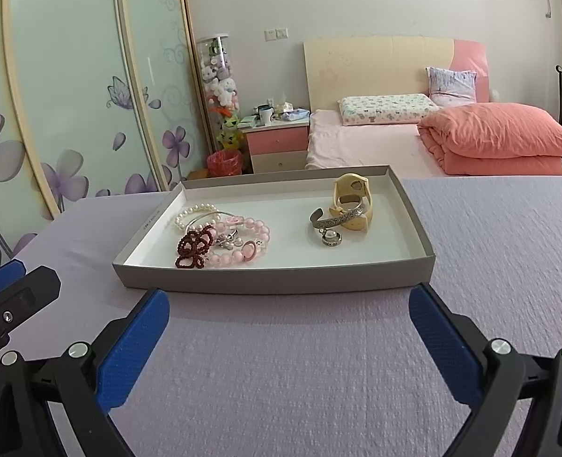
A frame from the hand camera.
Measured from the camera, the engraved metal cuff seen at (338, 221) is 31.1 cm away.
Of the spot at pixel (299, 344) and the shallow grey tray seen at (272, 280), the one nearer the lens is the spot at pixel (299, 344).
When the spot at pixel (62, 301) and the lavender cloth seen at (525, 256) are compared by camera distance, the farther is the spot at pixel (62, 301).
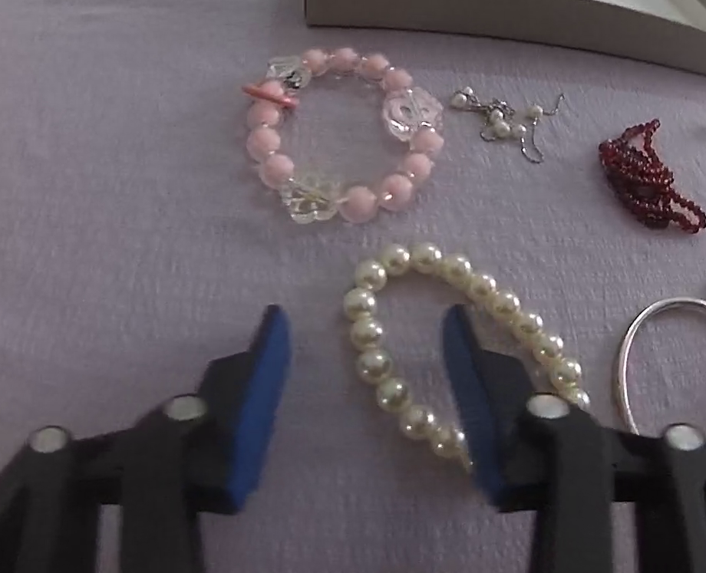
Measured from the camera, the spot at pixel (167, 73) is 18.4 cm away.
Of the spot at pixel (636, 18) and the spot at pixel (444, 221), the one nearer the lens is the spot at pixel (444, 221).
When the grey empty tray seen at (523, 11) and the spot at pixel (516, 485) are compared by camera distance, the farther is the grey empty tray seen at (523, 11).
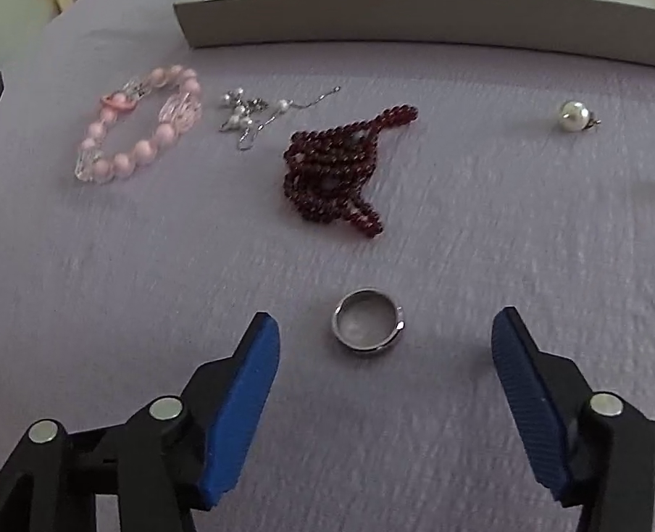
Measured from the camera, the tray seen at (445, 27) is 19.8 cm away.
Of the spot at pixel (369, 480) and the spot at pixel (328, 205), the one nearer the lens is the spot at pixel (369, 480).
When the spot at pixel (614, 285) and the spot at pixel (631, 36) are compared by camera distance, the farther is the spot at pixel (631, 36).
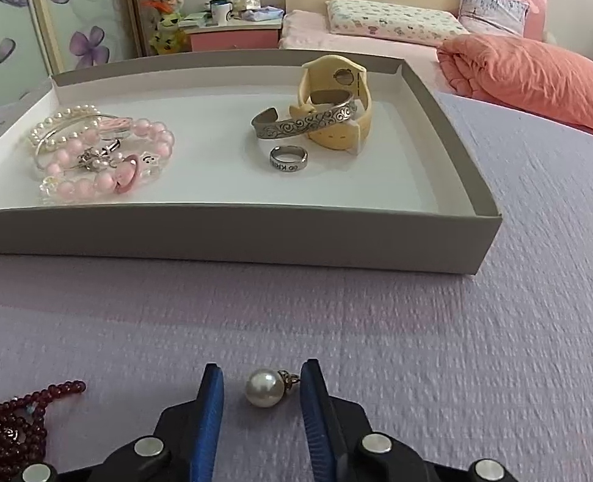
Measured from the camera, the spot at pixel (178, 222) is 14.3 cm away.
Of the pearl pendant seen at (265, 387) and the spot at pixel (220, 239), the one nearer the lens is the pearl pendant seen at (265, 387).
When the desk seen at (538, 372) and the spot at pixel (570, 164) are compared by camera distance, the farther is the spot at pixel (570, 164).
